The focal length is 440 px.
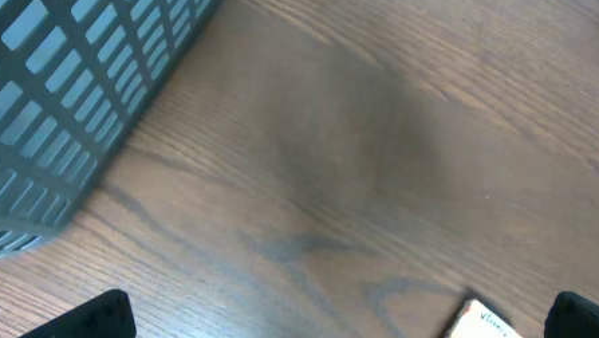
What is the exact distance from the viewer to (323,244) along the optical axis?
398 mm

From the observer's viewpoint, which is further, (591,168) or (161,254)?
(591,168)

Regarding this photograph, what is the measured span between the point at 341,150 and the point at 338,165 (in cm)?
1.5

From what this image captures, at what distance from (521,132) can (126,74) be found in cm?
38.3

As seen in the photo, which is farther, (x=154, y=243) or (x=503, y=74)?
(x=503, y=74)

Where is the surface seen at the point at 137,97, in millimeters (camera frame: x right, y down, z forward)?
(-134, -60, 373)

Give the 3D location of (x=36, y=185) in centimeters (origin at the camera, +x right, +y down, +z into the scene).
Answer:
(-16.8, 1.1, 29.4)

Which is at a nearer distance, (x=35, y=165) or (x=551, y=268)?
(x=35, y=165)

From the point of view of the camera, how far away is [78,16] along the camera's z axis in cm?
24.1

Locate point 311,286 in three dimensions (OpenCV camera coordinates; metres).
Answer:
(0.012, 0.103, 0.387)

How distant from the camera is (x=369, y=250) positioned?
39.9cm

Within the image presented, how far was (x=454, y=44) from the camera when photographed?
471mm

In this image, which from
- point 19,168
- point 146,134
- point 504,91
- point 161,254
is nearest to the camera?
point 19,168

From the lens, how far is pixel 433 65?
0.461 metres

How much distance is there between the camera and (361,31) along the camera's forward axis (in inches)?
18.40

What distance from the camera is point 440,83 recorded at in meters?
0.455

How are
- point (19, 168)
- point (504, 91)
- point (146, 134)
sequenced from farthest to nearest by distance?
point (504, 91) > point (146, 134) > point (19, 168)

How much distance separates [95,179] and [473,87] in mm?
381

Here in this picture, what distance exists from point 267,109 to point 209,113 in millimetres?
55

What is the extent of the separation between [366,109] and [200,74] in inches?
6.66

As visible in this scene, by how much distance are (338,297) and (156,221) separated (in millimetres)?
173

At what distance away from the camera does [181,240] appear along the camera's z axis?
39.2cm

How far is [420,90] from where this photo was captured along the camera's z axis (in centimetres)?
45.1
